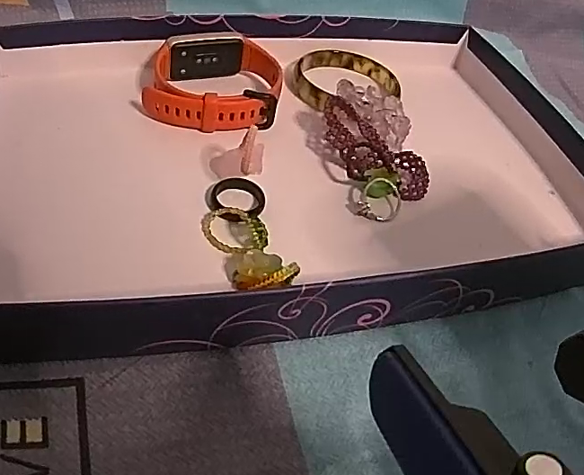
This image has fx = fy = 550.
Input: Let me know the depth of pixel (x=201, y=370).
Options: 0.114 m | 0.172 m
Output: 0.172 m
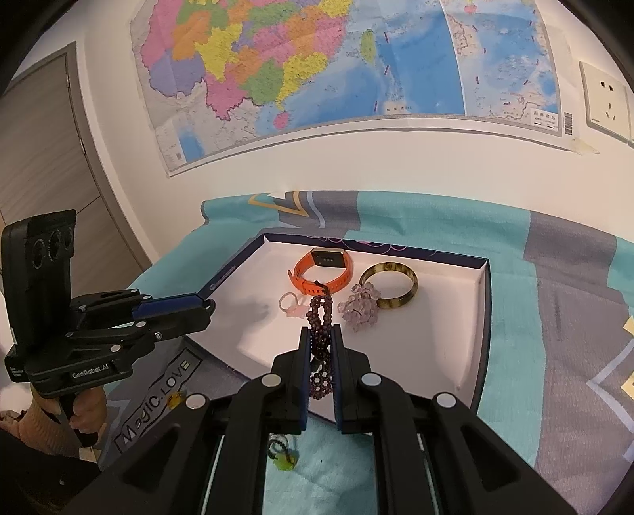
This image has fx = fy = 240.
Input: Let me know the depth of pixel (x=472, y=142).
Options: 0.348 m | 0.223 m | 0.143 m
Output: 0.223 m
